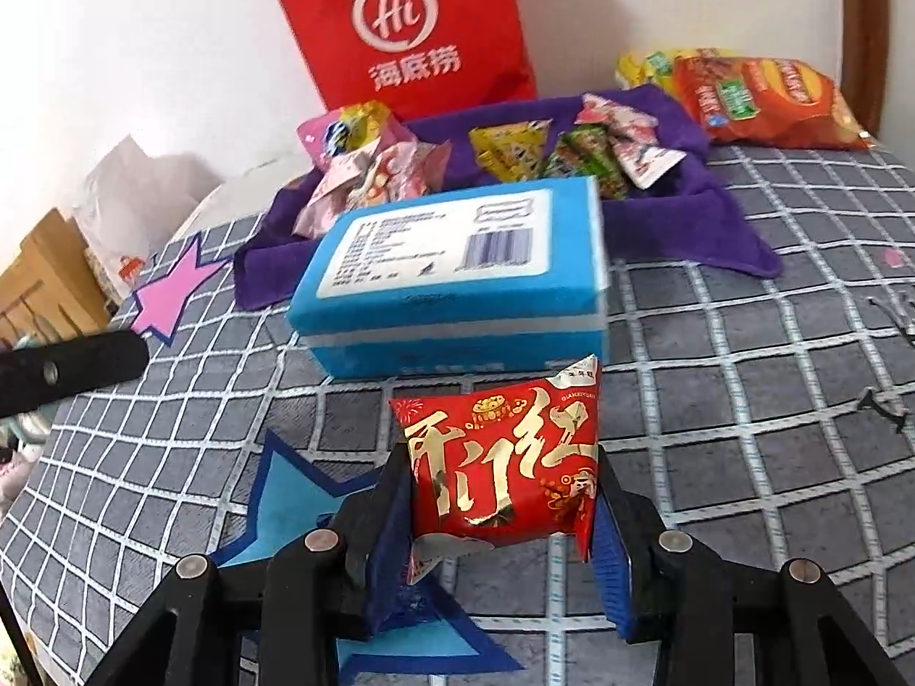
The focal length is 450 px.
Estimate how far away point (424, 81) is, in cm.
39.7
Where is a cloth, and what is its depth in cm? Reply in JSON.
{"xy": [684, 216], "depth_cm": 23.4}
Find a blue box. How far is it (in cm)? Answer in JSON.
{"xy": [487, 279], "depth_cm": 18.5}
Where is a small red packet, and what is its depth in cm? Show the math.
Position in the image: (503, 462)
Endpoints: (414, 479), (596, 457)
Size in the image = sqrt((596 - 414)^2 + (479 - 457)^2) = 183 px
Physical size ≈ 4.4 cm
Depth = focal length * physical size / size in the image = 450 * 4.4 / 183 = 10.8 cm
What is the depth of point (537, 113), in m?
0.384
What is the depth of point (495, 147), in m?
0.288
